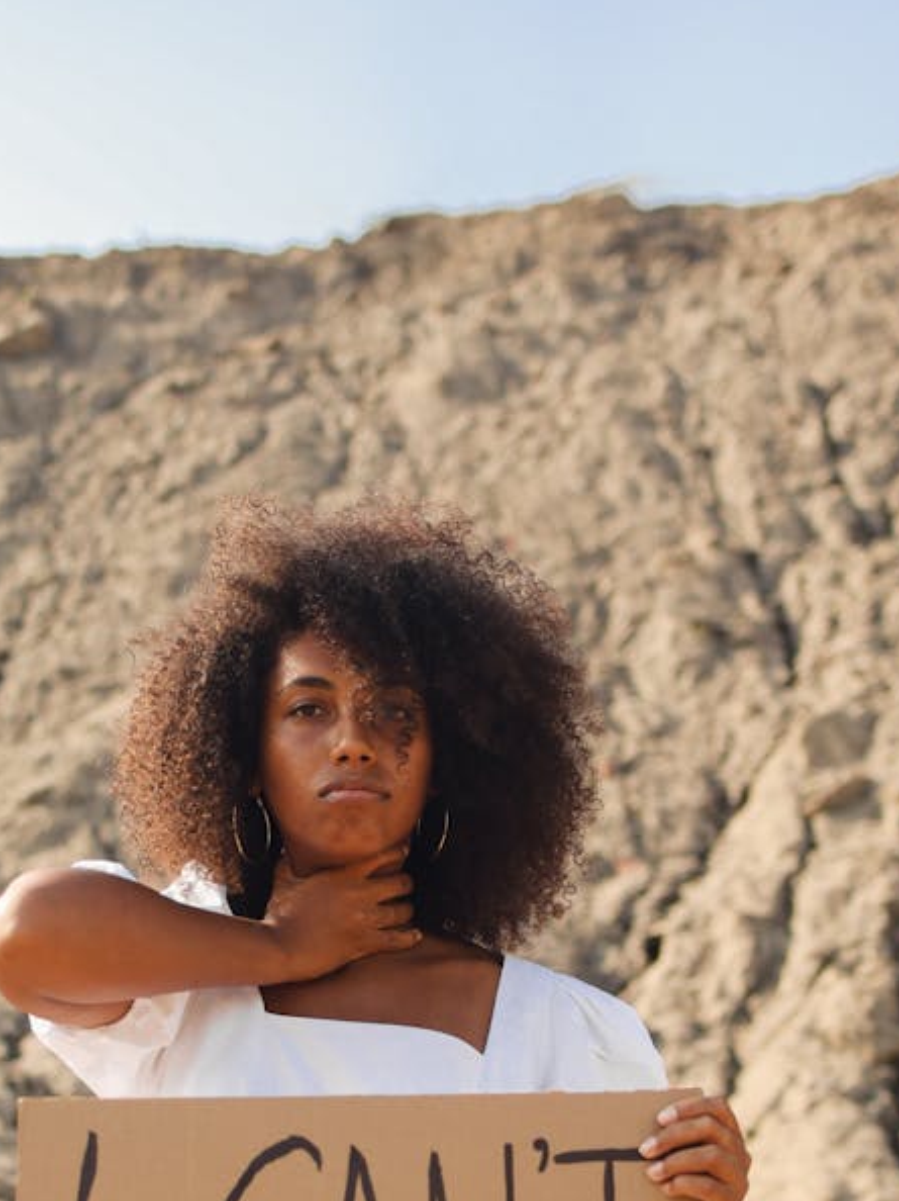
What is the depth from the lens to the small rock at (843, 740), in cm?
821.9
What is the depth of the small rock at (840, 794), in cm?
796.1
